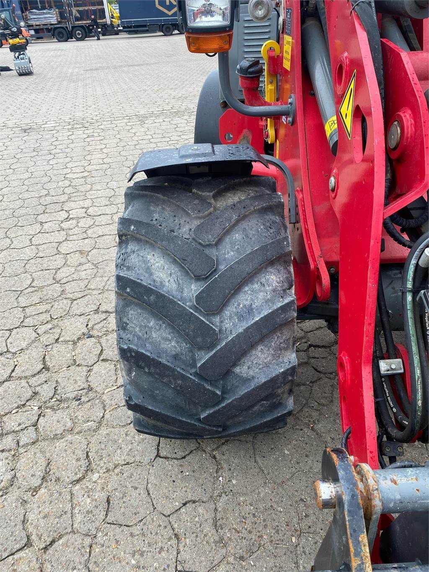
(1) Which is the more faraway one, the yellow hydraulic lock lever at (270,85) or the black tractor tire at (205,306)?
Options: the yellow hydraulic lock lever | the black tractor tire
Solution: the yellow hydraulic lock lever
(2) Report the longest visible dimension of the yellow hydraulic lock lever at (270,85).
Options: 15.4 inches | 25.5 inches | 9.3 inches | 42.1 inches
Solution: 15.4 inches
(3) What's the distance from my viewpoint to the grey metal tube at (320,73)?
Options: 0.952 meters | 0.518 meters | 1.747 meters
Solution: 1.747 meters
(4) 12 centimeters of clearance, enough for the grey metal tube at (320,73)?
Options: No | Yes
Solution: Yes
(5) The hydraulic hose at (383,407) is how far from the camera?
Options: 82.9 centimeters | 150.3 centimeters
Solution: 150.3 centimeters
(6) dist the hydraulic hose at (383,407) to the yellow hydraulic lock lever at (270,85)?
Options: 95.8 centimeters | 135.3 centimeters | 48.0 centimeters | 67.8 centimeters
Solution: 135.3 centimeters
